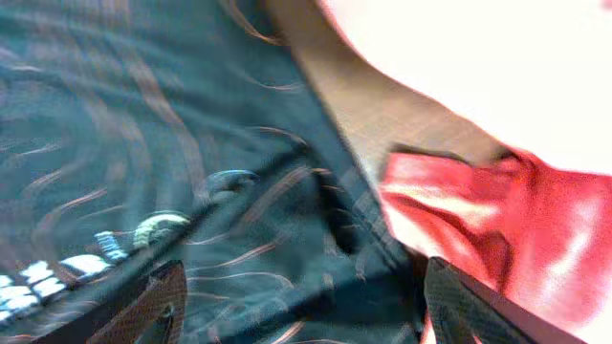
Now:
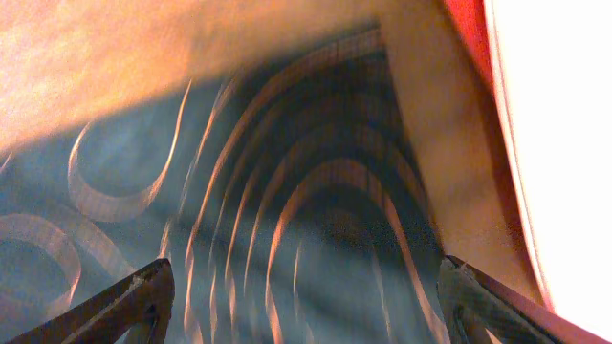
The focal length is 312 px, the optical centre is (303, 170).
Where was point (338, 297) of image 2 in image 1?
[177, 31]
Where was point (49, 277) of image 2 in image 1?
out of view
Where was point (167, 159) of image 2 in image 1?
out of view
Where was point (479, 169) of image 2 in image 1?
out of view
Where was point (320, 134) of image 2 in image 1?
out of view
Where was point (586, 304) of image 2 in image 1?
out of view
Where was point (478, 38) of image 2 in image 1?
out of view
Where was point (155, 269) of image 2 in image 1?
on the gripper
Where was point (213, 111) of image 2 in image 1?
out of view
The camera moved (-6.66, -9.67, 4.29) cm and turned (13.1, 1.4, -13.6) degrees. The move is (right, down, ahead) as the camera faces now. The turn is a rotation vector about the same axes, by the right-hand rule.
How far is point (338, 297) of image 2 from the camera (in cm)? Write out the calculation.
Same point in image 1: (177, 31)
Lens distortion: small
Corrected for the turn = (177, 31) rotated by (-13.1, -1.4, 13.6) degrees = (204, 84)
Shift in y = 84 - 297 = -213 px
Pixels from centre = 84 - 170 = -86 px
Depth = (focal length × move down - pixels from centre × move ahead) / shift = (312 × (-9.67) - (-86) × 4.29) / (-213) = (-3017.04 - (-368.94)) / (-213) = -2648.1 / (-213) = 12.4 cm
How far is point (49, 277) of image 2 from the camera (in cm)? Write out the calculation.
Same point in image 1: out of view, so can't triangulate
Depth by eye ≈ 13.6 cm
